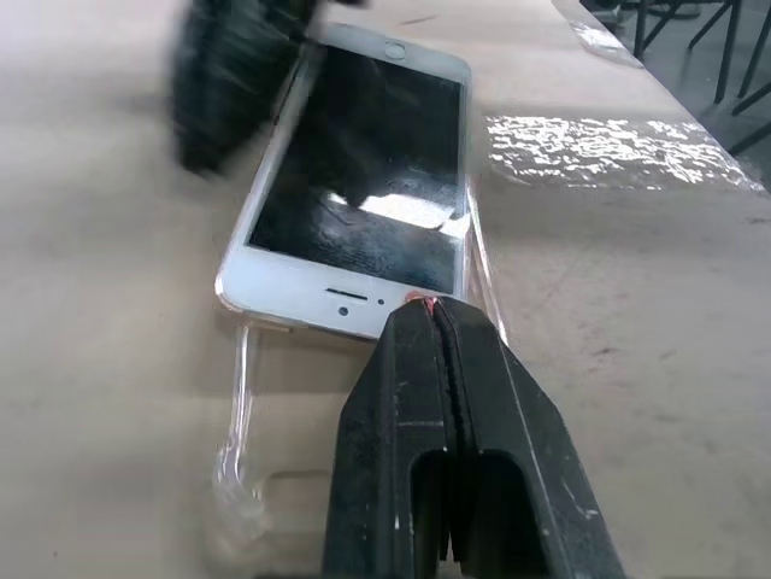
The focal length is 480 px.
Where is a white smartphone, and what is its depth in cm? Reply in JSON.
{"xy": [354, 222], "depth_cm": 12.1}
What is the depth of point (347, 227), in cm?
12.0
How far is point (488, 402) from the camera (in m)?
0.07
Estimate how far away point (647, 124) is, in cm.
19.1
